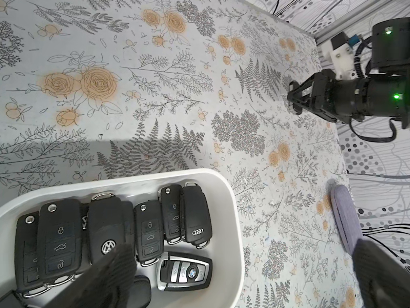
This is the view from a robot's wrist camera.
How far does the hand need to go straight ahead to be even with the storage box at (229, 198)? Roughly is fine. Around 7 inches forward.
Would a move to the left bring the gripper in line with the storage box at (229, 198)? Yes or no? yes
